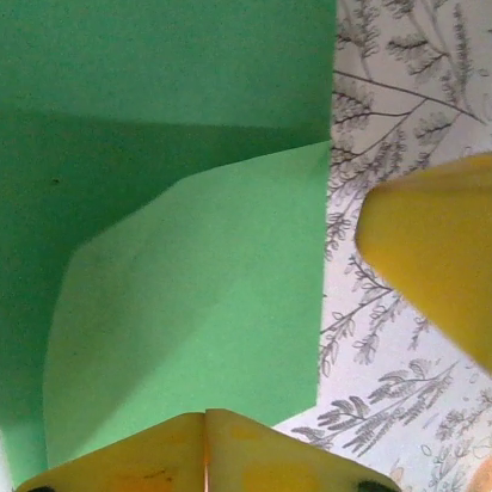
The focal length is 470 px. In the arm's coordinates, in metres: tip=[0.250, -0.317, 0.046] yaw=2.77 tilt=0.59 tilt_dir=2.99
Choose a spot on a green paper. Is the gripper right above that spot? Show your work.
Green paper: at (189, 307)
Spot straight below the gripper: (144, 371)
Gap right in the image ≈ 0.014 m
Gap up in the image ≈ 0.015 m
Image right, in the arm's axes = (cos(yaw), sin(yaw)) = (cos(2.77), sin(2.77)) = (-0.932, 0.363)
Image up, in the arm's axes = (-sin(yaw), cos(yaw)) = (-0.363, -0.932)
Move = gap right * image right + gap up * image up = 0.014 * (-0.932, 0.363) + 0.015 * (-0.363, -0.932) = (-0.018, -0.009) m
Goal = tip + move = (0.250, -0.317) + (-0.018, -0.009) = (0.232, -0.326) m
Length of the move = sqrt((-0.018)^2 + (-0.009)^2) = 0.02012 m
Lined up (within 0.02 m)? 0.02012 >= 0.02, so no
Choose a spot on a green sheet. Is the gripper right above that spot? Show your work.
Green sheet: at (69, 96)
Spot straight below the gripper: (144, 371)
Gap right in the image ≈ -0.011 m
Gap up in the image ≈ 0.065 m
Image right, in the arm's axes = (cos(yaw), sin(yaw)) = (cos(2.77), sin(2.77)) = (-0.932, 0.363)
Image up, in the arm's axes = (-sin(yaw), cos(yaw)) = (-0.363, -0.932)
Move = gap right * image right + gap up * image up = -0.011 * (-0.932, 0.363) + 0.065 * (-0.363, -0.932) = (-0.013, -0.065) m
Goal = tip + move = (0.250, -0.317) + (-0.013, -0.065) = (0.237, -0.382) m
Length of the move = sqrt((-0.013)^2 + (-0.065)^2) = 0.066 m
Lined up (within 0.02 m)? 0.066 >= 0.02, so no
